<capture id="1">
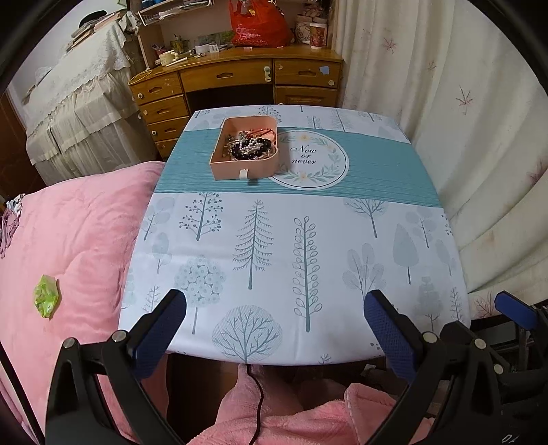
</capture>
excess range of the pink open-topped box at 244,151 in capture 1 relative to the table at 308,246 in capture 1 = 3.5in.
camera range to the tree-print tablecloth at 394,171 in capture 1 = 16.8in.
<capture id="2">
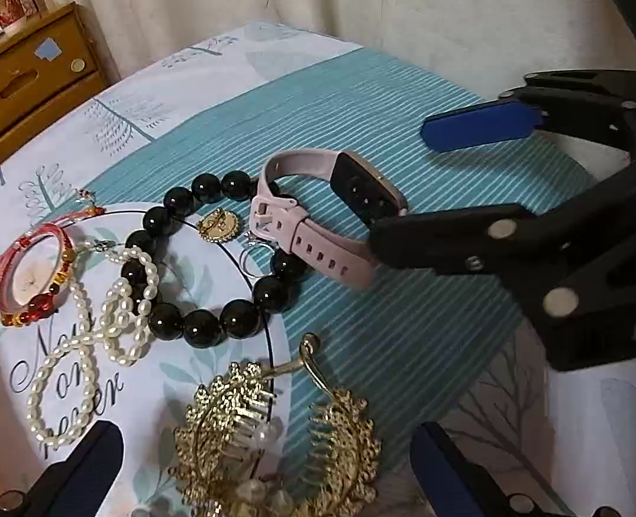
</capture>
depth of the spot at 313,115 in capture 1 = 21.2in.
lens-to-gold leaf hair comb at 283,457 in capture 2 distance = 4.4in.
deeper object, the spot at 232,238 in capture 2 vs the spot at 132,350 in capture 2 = The spot at 232,238 in capture 2.
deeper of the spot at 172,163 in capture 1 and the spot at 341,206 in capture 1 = The spot at 172,163 in capture 1.
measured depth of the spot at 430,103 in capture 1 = 14.3in.
